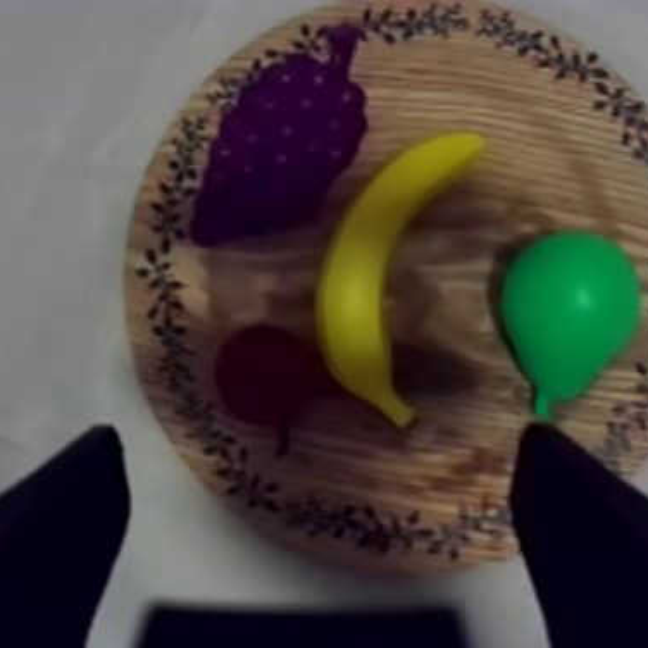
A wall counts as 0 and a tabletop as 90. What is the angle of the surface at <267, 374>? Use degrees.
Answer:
74
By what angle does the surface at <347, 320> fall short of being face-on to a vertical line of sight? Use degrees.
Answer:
9
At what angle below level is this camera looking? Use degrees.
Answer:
82
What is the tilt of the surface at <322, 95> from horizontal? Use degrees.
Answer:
19
